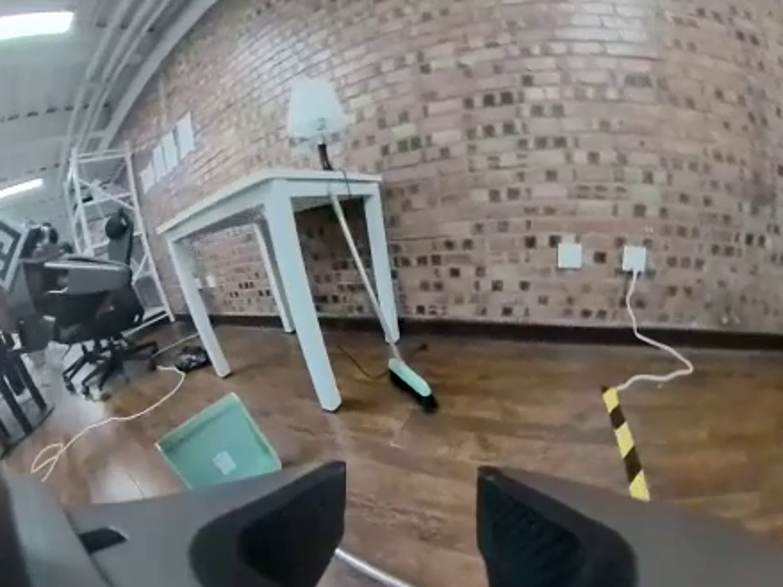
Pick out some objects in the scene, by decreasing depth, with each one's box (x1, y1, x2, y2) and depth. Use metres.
1. white wall socket: [556, 243, 583, 269]; 0.884 m
2. broom: [330, 189, 439, 412]; 0.836 m
3. white wall socket: [622, 244, 647, 273]; 0.791 m
4. white table lamp: [287, 79, 350, 169]; 0.702 m
5. white table: [157, 169, 400, 410]; 0.585 m

